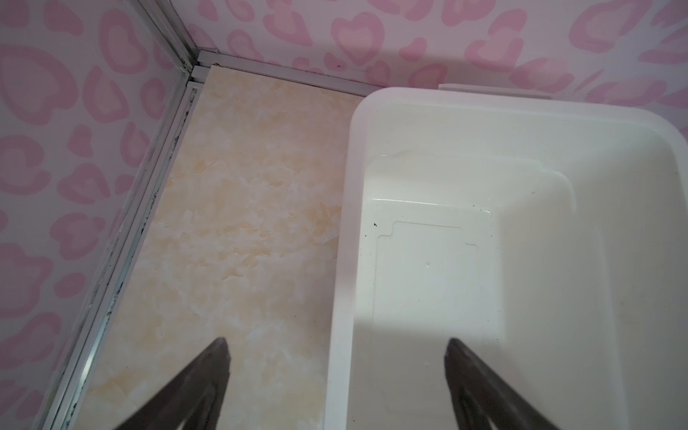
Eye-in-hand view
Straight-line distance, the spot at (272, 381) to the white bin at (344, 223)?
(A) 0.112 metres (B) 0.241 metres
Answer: B
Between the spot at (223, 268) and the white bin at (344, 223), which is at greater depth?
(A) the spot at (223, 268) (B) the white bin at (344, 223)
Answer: A
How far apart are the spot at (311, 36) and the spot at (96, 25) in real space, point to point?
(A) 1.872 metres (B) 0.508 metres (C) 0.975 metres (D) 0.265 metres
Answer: D
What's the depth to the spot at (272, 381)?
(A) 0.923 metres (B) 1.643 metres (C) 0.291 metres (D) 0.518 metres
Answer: C
